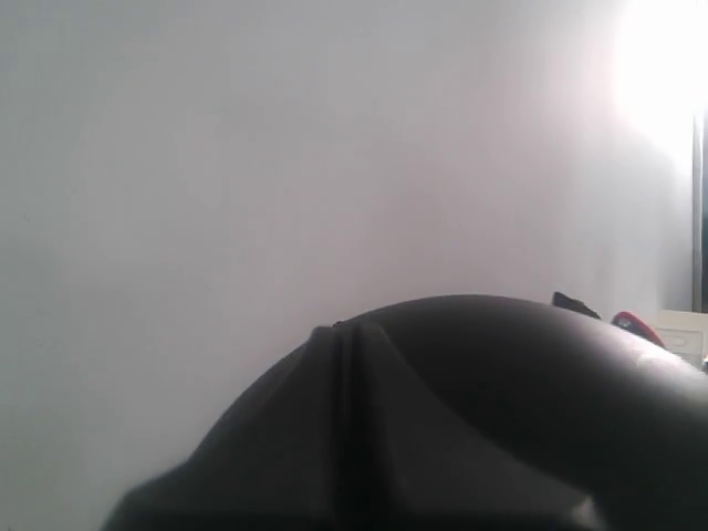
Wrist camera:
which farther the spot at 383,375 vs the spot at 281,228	the spot at 281,228
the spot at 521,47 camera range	98 centimetres
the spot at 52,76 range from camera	43 centimetres
